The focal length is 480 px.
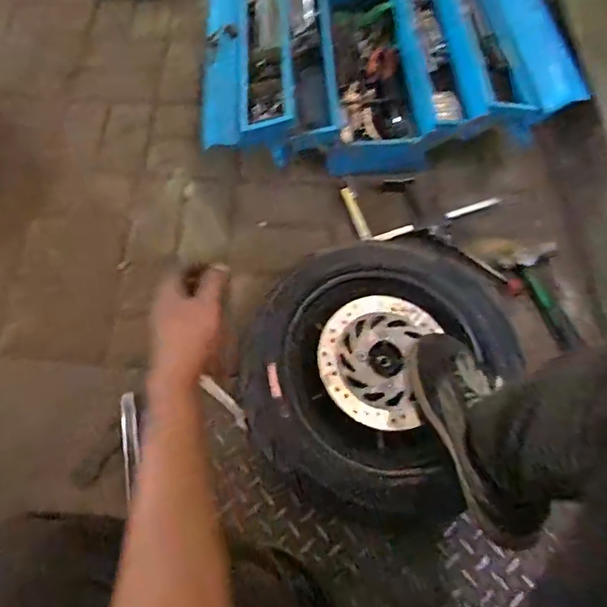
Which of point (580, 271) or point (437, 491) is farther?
point (580, 271)

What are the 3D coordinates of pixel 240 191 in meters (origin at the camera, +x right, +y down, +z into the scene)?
(-0.133, -0.236, 0.967)

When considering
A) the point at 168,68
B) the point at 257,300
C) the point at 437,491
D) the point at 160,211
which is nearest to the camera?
the point at 437,491

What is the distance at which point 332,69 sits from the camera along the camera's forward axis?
3.034 feet

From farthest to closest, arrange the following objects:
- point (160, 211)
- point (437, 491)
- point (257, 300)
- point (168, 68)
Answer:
point (168, 68), point (160, 211), point (257, 300), point (437, 491)

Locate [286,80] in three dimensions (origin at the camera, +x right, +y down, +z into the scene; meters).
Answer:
(-0.032, -0.425, 0.861)

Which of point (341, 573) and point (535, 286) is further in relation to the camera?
point (535, 286)

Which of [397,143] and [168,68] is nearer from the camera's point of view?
[397,143]

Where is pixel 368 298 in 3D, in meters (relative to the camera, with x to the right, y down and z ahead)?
(0.105, -0.014, 0.829)

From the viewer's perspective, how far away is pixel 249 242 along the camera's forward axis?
94.6 centimetres

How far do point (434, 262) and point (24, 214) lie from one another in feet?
2.572

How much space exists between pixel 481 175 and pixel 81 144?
887mm

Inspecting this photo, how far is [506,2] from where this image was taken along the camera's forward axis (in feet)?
3.123

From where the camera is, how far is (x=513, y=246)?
3.160ft

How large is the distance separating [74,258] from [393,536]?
0.733 metres

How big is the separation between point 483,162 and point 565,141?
0.608ft

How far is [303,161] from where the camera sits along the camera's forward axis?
3.161ft

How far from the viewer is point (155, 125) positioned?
3.282 feet

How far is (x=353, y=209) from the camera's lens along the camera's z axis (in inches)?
37.39

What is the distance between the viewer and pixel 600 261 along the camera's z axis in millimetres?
985

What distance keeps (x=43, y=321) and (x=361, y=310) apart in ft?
1.998

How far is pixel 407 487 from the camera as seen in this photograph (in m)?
0.797

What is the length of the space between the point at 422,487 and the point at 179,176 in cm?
72.0
